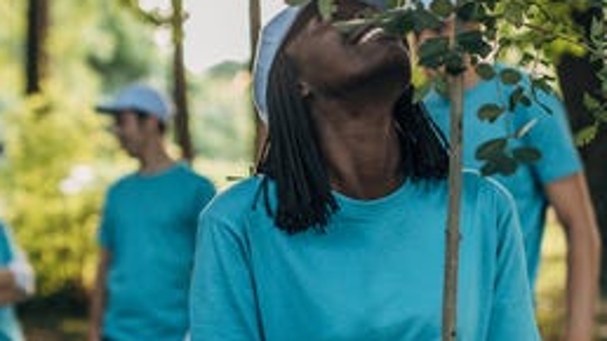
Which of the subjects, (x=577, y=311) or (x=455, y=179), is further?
(x=577, y=311)

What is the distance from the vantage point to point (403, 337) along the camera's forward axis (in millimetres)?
2074

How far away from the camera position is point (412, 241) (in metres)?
2.12

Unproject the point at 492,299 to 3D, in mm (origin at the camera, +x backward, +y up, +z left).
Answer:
(-2243, -240, -349)

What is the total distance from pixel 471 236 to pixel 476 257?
0.13 ft

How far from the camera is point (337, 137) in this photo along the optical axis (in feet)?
7.12

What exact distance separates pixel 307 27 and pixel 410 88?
0.29 meters

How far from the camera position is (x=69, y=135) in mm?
14086

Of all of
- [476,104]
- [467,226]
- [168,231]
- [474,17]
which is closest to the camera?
[474,17]

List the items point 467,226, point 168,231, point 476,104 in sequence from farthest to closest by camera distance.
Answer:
point 168,231
point 476,104
point 467,226

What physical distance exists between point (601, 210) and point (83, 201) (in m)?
5.68

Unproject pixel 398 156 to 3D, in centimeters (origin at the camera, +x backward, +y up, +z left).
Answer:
(-223, 3, -17)

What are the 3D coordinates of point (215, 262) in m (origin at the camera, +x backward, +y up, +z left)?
(-2.10, -0.16, 0.15)

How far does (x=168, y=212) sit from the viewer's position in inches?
213

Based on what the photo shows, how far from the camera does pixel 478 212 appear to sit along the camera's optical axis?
2191 millimetres

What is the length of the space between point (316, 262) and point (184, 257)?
339 cm

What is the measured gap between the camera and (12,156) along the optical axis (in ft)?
46.1

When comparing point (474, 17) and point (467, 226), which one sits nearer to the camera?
point (474, 17)

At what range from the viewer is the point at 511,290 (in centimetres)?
224

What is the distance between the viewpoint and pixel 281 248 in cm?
210

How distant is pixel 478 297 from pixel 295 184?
0.40m

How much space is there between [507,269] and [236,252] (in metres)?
0.51

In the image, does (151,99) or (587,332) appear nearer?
(587,332)
